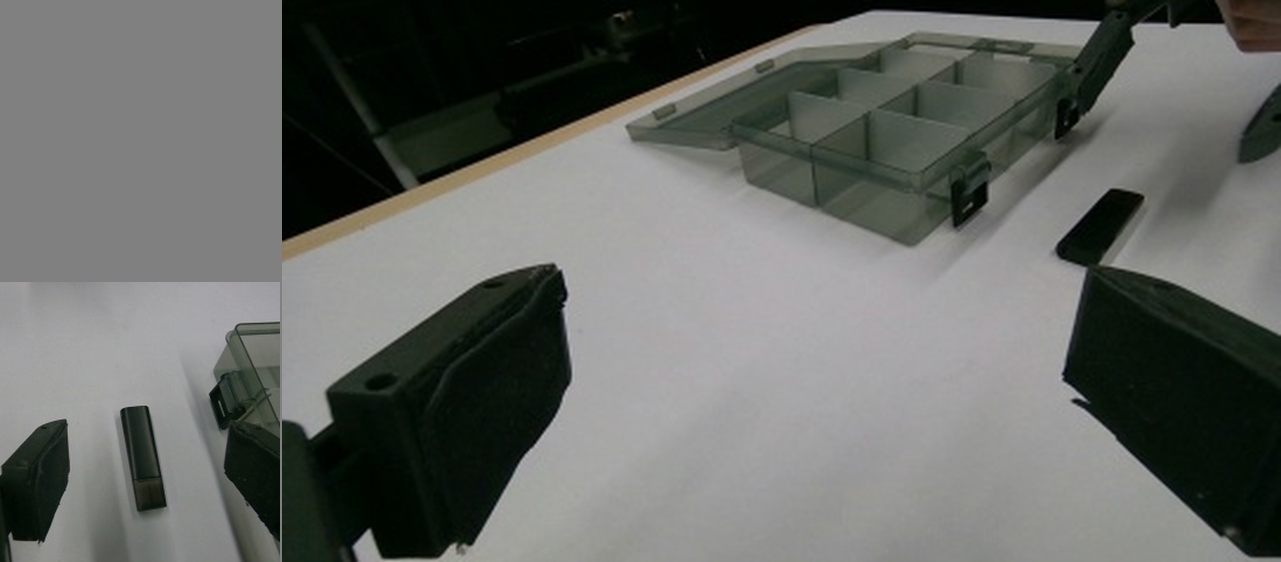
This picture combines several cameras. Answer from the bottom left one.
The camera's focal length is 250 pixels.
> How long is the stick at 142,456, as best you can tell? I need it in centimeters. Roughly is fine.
I'd put the stick at 142,456 at 6 centimeters.
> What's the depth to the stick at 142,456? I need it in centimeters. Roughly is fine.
The depth is 14 centimeters.
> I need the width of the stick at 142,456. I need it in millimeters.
My estimate is 16 millimeters.
